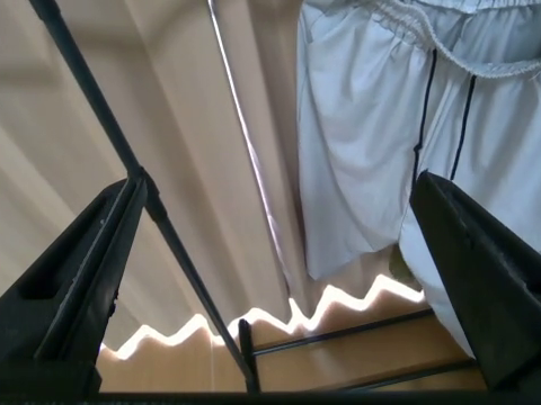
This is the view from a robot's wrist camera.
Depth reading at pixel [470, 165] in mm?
About 527 millimetres from the camera.

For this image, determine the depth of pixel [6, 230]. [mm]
Somewhere near 827 millimetres.

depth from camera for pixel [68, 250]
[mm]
Roughly 114 millimetres from the viewpoint.

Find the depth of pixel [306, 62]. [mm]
Close to 601 millimetres.

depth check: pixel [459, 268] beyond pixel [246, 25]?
No

